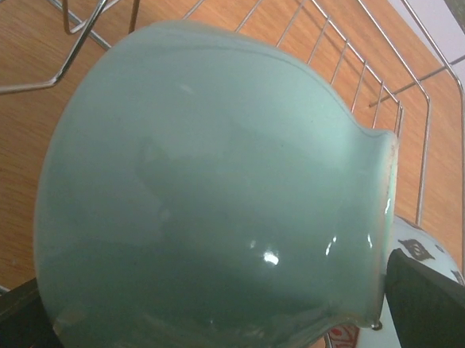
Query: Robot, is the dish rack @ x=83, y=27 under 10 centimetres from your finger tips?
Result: No
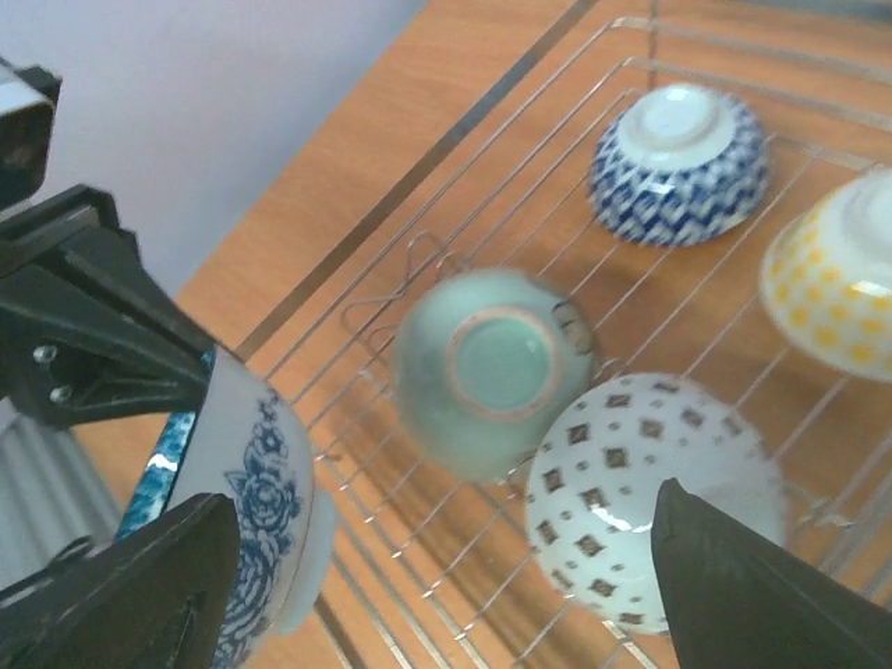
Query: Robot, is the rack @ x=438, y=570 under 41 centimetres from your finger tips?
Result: Yes
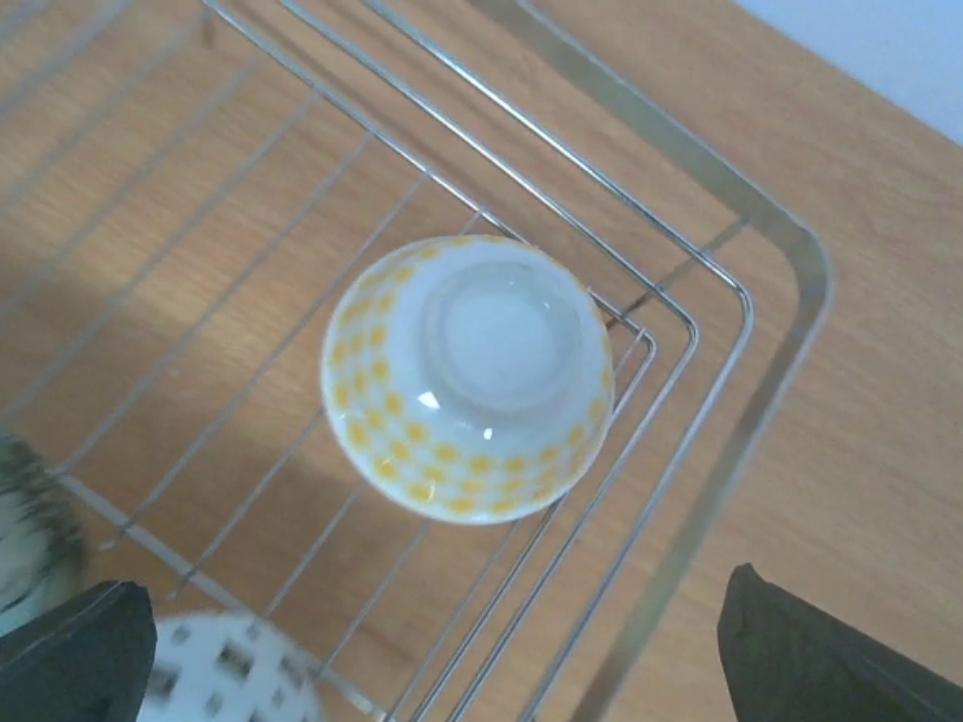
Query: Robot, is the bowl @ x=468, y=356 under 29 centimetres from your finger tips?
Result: Yes
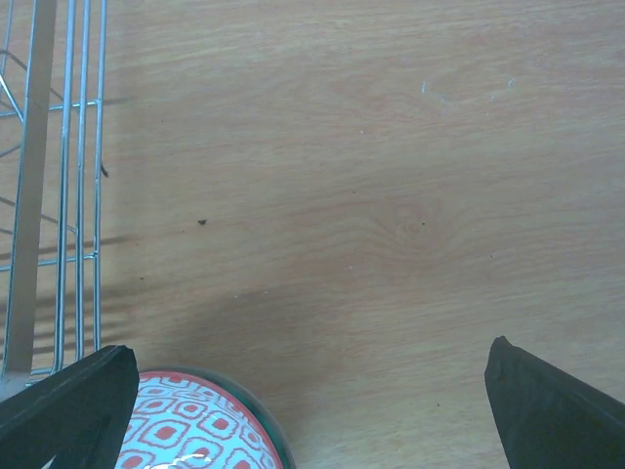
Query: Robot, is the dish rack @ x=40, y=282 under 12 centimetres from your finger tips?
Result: No
